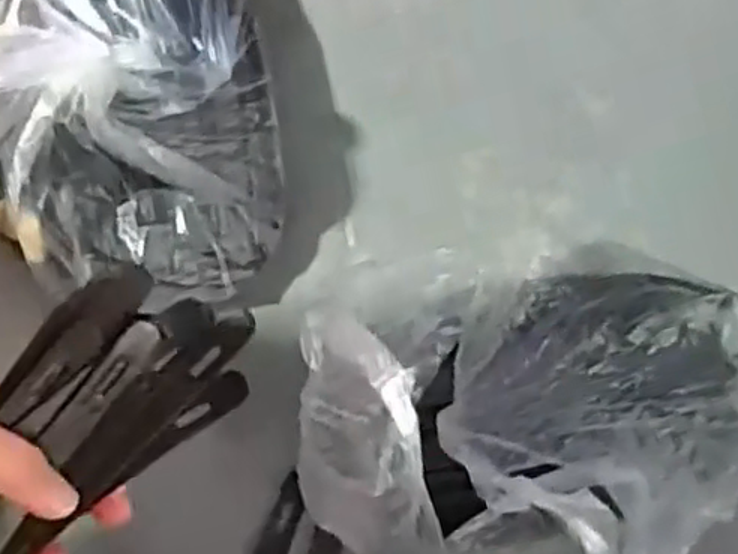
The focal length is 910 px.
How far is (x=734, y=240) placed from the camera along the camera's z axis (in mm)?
640

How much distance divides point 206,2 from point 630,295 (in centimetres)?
27.9

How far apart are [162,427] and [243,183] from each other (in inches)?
6.06

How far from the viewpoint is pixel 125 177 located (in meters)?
0.46

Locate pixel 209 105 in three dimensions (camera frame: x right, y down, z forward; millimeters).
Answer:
(-85, -91, 478)

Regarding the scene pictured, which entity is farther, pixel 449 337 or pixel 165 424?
pixel 449 337

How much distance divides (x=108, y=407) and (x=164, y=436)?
1.02 inches

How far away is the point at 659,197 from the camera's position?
60.6 cm

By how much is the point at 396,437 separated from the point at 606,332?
201 millimetres

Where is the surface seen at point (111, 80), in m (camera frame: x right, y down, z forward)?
(-0.122, -0.093, 0.422)

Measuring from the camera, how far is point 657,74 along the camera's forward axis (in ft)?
1.92

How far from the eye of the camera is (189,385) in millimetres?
383

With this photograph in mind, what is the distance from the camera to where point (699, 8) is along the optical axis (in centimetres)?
57.6

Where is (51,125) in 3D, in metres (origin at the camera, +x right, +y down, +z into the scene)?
(-0.149, -0.071, 0.420)

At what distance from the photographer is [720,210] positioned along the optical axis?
63.6 centimetres

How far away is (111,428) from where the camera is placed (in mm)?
382

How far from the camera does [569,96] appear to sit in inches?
21.93

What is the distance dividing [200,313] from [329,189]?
156 mm

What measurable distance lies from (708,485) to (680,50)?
29.0 cm
